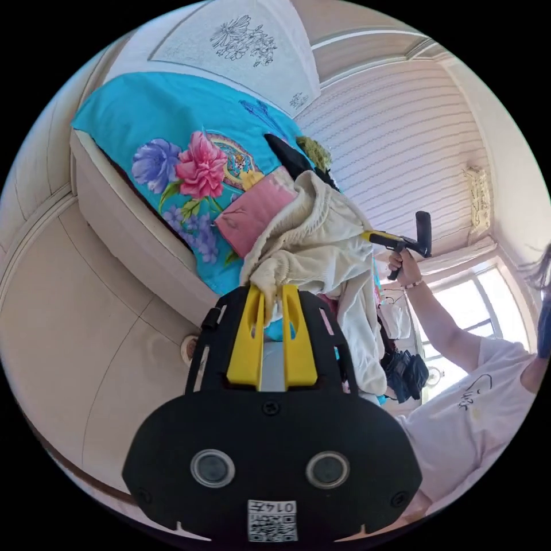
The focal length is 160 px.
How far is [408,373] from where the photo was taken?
0.755m

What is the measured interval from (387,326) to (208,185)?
1.176 m

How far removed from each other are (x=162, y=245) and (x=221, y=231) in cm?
11.4

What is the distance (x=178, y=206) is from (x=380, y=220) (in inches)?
97.54

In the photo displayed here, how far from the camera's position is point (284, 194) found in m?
0.418

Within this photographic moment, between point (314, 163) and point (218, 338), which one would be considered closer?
point (218, 338)

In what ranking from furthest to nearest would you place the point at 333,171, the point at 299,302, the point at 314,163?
the point at 333,171 > the point at 314,163 > the point at 299,302

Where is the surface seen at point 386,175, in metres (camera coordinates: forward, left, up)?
(1.472, -1.346, 1.307)

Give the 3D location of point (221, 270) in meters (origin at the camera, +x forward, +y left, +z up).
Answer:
(0.279, 0.102, 0.019)

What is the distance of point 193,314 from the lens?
20.62 inches

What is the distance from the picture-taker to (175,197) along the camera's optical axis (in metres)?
0.217

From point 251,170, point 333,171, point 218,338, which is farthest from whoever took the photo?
point 333,171

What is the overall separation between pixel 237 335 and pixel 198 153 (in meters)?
0.298

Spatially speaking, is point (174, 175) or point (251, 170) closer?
point (174, 175)

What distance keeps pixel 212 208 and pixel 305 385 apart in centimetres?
28.1

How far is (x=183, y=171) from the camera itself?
20.8 centimetres

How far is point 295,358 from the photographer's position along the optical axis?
6.8cm

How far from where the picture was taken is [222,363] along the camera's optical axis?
6.4 cm

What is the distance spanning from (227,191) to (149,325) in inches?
25.93

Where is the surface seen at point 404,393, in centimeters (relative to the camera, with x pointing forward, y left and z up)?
(73.0, -86.1, -76.6)

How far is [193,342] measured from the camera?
653mm

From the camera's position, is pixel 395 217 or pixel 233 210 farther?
pixel 395 217

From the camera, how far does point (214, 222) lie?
24.4 centimetres
